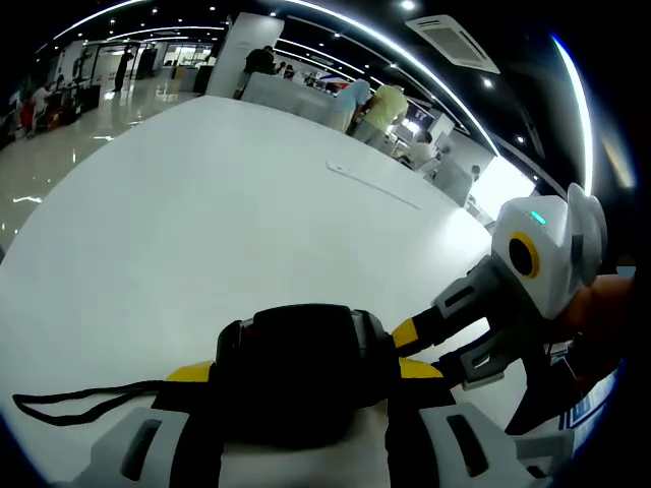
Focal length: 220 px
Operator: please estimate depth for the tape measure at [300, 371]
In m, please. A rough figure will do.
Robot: Its depth is about 0.07 m.
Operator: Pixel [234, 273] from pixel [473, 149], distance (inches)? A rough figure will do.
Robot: It's about 248 in.
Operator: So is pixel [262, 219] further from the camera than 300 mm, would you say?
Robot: nope
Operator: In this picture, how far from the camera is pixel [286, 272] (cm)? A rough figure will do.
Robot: I'd say 20 cm.
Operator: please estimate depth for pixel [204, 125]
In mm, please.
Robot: I'd estimate 383 mm.
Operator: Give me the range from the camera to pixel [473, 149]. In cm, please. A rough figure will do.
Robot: 406 cm, roughly.
